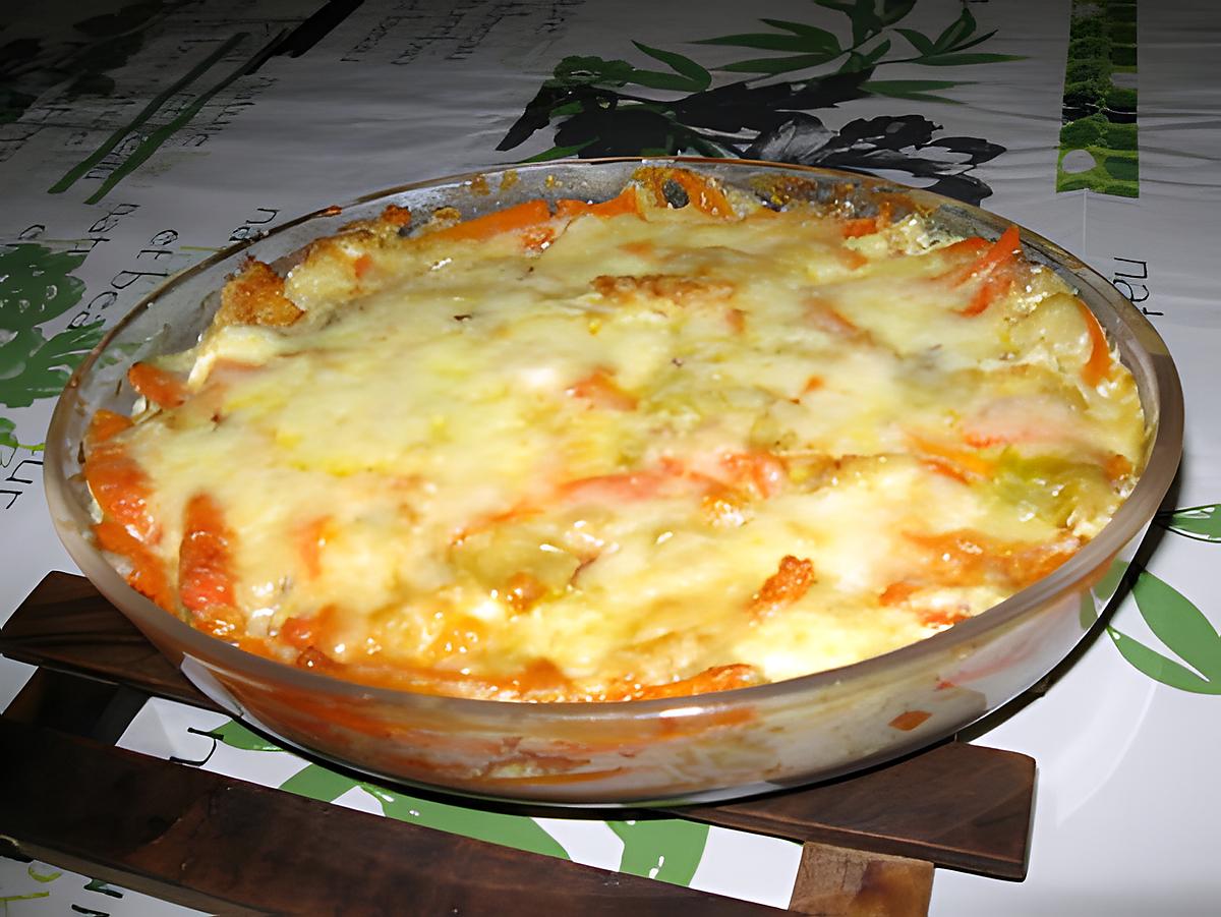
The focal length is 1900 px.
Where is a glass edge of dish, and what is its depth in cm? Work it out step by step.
Position in the image: (788, 686)
Edge pixels: (53, 515), (1180, 447)
Apparent size = sqrt((1180 - 53)^2 + (515 - 447)^2) = 1129 px
Real size: about 26.0 cm
Depth = focal length * real size / apparent size = 1900 * 26.0 / 1129 = 43.8 cm
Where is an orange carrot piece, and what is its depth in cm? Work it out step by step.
Position in the image: (206, 561)
Edge pixels: (201, 494), (209, 619)
Apparent size = sqrt((209 - 201)^2 + (619 - 494)^2) = 125 px
Real size: about 3.1 cm
Depth = focal length * real size / apparent size = 1900 * 3.1 / 125 = 47.1 cm
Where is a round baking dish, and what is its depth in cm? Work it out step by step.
Position in the image: (627, 731)
Edge pixels: (62, 533), (1105, 593)
Apparent size = sqrt((1105 - 62)^2 + (593 - 533)^2) = 1045 px
Real size: about 23.9 cm
Depth = focal length * real size / apparent size = 1900 * 23.9 / 1045 = 43.5 cm
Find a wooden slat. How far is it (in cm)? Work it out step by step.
Position in the image: (910, 811)
Edge pixels: (683, 813), (1032, 808)
Apparent size = sqrt((1032 - 683)^2 + (813 - 808)^2) = 349 px
Real size: about 8.5 cm
Depth = focal length * real size / apparent size = 1900 * 8.5 / 349 = 46.3 cm
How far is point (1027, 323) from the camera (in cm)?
51.4
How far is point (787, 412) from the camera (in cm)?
49.3
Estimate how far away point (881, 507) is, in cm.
46.4
